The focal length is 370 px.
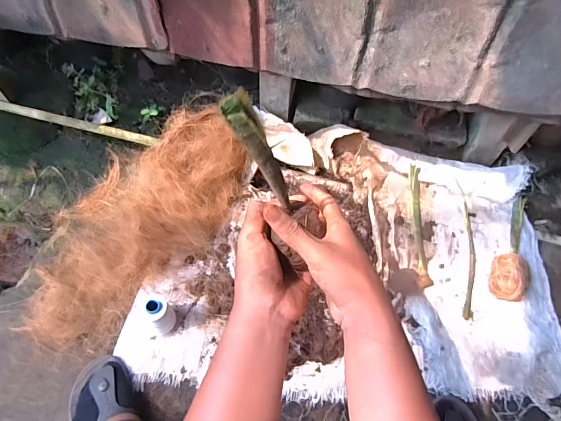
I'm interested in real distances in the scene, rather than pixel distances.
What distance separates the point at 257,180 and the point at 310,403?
1.552 feet

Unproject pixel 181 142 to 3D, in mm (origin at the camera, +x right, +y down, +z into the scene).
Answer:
(-204, -139, 762)

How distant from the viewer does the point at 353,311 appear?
0.34 meters

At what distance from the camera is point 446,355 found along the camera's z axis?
0.72m

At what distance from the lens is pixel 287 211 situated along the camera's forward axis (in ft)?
1.18

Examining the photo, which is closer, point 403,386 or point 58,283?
point 403,386

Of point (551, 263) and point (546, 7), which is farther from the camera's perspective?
point (551, 263)

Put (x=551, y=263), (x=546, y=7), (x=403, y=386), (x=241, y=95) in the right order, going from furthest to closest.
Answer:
(x=551, y=263)
(x=546, y=7)
(x=403, y=386)
(x=241, y=95)

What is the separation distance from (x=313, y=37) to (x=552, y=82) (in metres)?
0.41

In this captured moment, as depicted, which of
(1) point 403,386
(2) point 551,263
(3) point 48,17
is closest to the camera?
(1) point 403,386

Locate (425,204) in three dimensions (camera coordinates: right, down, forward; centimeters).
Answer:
(34.0, -1.5, 86.4)

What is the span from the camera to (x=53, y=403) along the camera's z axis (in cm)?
66.9

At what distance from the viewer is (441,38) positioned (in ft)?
2.00

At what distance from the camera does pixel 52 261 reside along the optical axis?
76.7cm

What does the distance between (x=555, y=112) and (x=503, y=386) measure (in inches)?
19.90

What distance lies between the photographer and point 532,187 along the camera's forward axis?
888mm

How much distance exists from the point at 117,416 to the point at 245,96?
58.7cm

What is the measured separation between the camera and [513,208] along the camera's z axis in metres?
0.86

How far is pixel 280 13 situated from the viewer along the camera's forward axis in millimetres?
631

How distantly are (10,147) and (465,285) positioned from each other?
109.2cm

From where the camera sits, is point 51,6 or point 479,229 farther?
point 479,229

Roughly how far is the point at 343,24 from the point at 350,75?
0.09 meters

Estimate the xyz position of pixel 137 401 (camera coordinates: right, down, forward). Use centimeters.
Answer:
(-24.2, 32.4, 63.2)
